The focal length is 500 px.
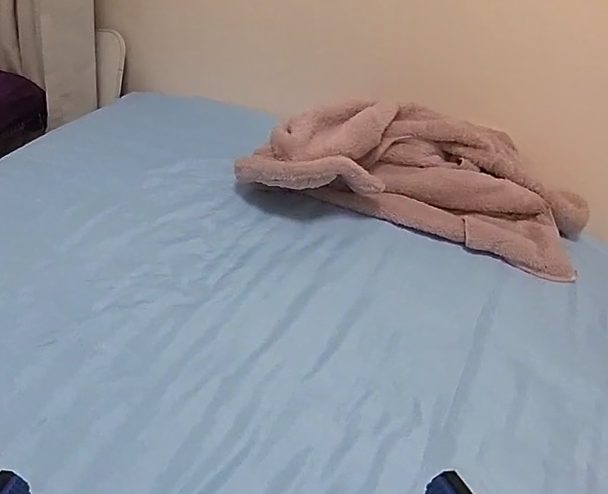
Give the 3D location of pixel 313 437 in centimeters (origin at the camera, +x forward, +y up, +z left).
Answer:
(48.6, -19.1, -1.3)

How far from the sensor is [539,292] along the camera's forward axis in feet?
2.454

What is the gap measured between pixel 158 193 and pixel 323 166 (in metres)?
0.288

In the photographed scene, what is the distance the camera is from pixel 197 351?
555 millimetres

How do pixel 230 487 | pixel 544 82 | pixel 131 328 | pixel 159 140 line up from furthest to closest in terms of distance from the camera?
pixel 159 140, pixel 544 82, pixel 131 328, pixel 230 487

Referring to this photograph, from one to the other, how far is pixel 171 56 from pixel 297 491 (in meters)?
1.077

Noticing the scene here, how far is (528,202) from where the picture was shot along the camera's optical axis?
0.837 meters

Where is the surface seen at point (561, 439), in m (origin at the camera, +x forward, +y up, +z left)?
(0.524, -0.214, -0.322)

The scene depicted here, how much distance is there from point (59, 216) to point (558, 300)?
0.811m

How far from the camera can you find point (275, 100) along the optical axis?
1.137m

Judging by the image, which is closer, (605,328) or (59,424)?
(59,424)

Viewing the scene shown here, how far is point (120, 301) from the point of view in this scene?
603 millimetres

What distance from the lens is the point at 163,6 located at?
1.107 metres

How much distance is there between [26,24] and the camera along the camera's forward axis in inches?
41.45

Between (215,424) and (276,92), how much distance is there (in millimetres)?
838

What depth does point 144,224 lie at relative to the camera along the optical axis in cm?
74.2

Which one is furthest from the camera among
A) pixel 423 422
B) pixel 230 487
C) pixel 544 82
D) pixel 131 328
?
pixel 544 82

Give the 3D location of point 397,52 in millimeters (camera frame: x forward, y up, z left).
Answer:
(964, 398, -198)

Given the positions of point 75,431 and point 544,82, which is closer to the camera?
point 75,431

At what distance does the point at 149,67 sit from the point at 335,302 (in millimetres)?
894

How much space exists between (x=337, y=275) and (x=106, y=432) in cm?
37.6

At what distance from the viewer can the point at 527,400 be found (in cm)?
56.6
